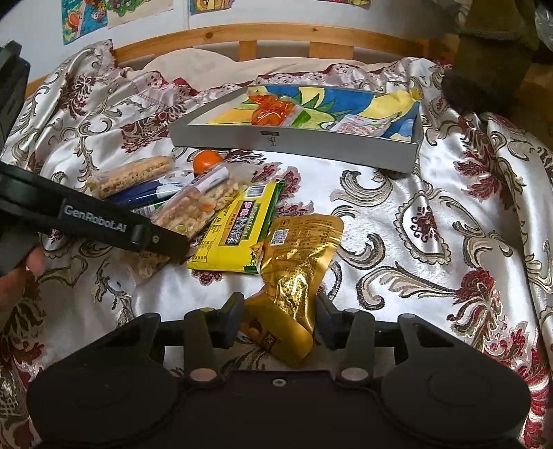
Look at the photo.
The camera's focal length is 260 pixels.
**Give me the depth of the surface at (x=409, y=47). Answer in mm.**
509 millimeters

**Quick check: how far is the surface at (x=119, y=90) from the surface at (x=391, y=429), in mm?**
686 millimeters

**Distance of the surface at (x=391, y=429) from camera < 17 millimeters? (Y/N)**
N

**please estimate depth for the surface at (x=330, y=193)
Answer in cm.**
25.1 centimeters

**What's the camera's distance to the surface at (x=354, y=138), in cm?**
24.9 centimeters

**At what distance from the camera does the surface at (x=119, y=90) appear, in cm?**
44.3 centimeters

